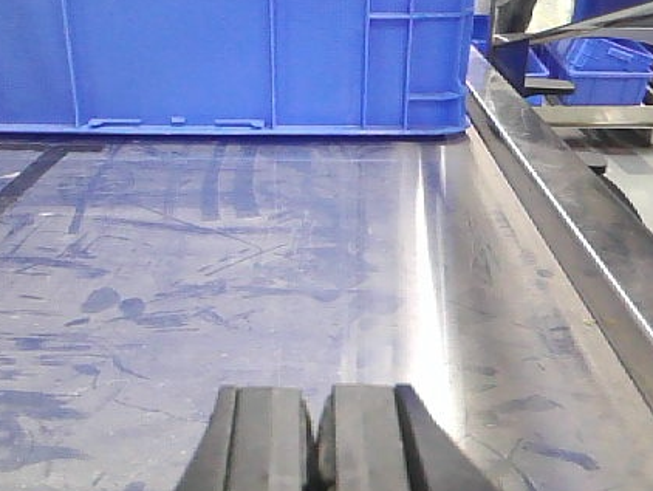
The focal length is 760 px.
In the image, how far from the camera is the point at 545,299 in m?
0.334

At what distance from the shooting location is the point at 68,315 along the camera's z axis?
0.314 meters

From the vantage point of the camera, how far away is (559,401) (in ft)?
0.867

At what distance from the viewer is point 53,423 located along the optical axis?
0.250 metres

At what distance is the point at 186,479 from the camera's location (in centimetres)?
8.9

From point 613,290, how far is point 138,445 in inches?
7.86

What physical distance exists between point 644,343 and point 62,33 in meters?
0.409

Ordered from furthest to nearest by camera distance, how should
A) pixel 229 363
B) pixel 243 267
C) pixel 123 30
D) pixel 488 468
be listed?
pixel 123 30, pixel 243 267, pixel 229 363, pixel 488 468

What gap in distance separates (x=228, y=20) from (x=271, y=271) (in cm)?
22.7

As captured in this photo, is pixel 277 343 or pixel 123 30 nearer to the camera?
pixel 277 343

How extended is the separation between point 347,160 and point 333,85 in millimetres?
61

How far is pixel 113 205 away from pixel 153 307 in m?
0.130

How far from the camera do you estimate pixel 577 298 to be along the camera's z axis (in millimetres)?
334

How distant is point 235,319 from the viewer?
1.028ft

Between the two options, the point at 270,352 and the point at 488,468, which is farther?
the point at 270,352

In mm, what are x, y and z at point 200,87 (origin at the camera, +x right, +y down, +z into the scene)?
(-88, -110, 530)

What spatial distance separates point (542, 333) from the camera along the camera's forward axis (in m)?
0.307

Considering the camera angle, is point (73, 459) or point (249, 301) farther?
point (249, 301)

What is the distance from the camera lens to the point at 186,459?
0.771ft

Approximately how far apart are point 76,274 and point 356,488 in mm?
284

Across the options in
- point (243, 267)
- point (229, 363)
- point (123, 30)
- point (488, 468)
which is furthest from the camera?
point (123, 30)

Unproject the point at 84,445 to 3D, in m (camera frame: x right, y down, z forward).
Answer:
(-0.076, 0.063, 0.241)

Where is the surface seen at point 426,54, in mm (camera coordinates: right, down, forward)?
(68, -130, 525)
